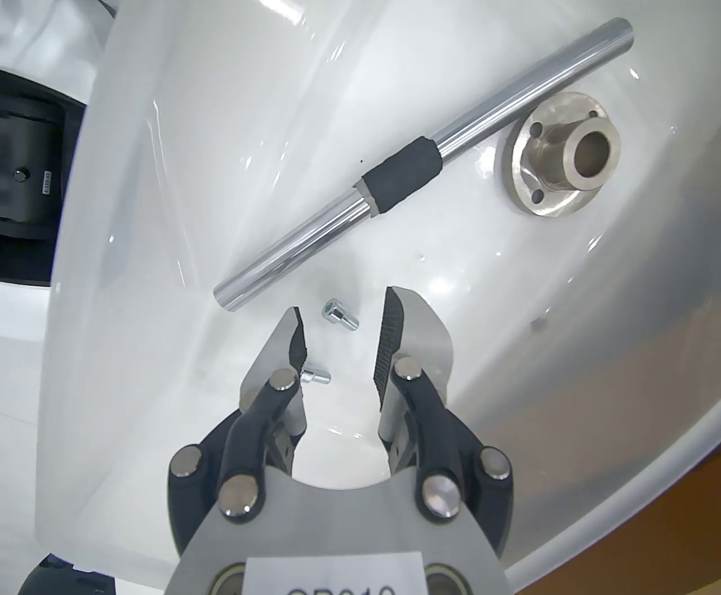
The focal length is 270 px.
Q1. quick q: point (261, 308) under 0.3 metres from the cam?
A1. yes

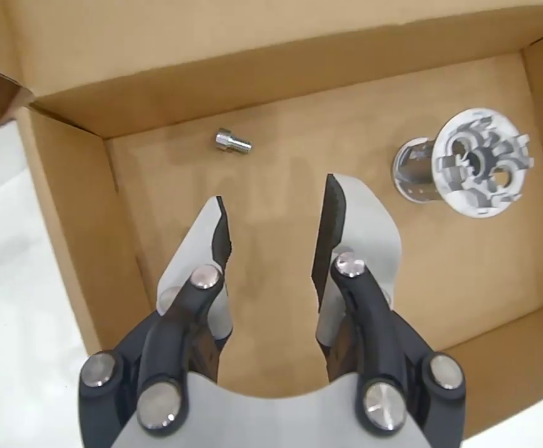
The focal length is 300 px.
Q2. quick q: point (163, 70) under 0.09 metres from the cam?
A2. no

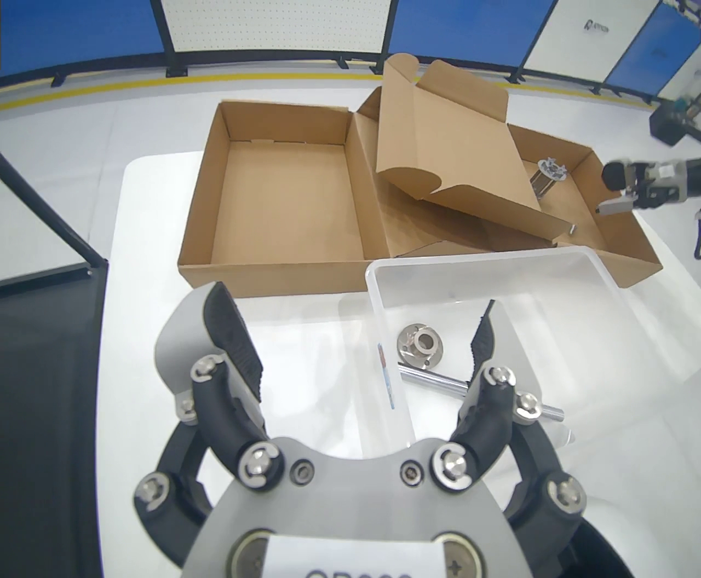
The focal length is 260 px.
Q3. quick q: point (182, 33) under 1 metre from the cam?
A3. no

